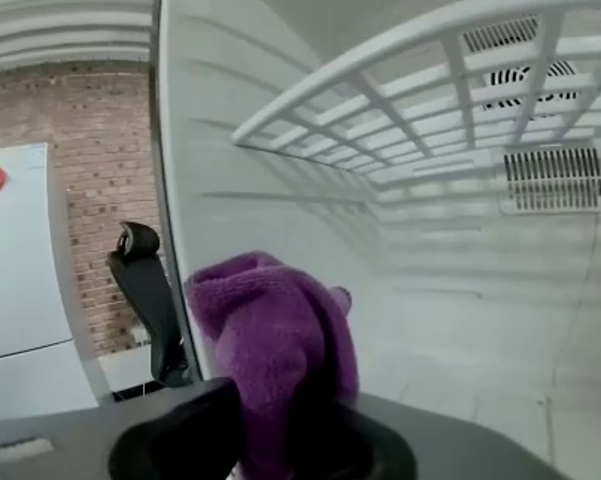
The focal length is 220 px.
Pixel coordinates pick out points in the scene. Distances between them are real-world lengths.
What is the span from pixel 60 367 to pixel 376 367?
1123mm

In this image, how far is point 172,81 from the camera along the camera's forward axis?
0.308ft

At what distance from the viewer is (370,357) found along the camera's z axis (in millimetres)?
235

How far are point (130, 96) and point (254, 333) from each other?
1.954 metres

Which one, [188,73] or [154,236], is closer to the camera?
[188,73]

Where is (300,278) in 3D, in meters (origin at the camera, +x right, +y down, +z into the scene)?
(0.000, 0.017, 0.101)

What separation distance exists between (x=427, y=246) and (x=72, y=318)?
124.1 centimetres

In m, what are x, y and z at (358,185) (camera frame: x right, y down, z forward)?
(0.057, -0.053, 0.221)

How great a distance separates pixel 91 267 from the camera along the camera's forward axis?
3.371 ft

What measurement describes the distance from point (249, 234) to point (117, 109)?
72.45 inches

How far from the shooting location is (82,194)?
1.018 meters

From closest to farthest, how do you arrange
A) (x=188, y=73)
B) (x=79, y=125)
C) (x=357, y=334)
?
(x=188, y=73)
(x=357, y=334)
(x=79, y=125)

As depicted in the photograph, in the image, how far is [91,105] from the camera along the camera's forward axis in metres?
1.044

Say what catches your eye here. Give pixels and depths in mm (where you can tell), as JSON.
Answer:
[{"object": "shelf", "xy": [482, 60]}, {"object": "cloth", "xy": [275, 357], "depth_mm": 81}]

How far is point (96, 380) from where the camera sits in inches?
27.45

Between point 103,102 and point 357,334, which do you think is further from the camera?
point 103,102

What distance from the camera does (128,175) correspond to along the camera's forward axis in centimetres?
122.0

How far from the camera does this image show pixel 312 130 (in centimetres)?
11.9
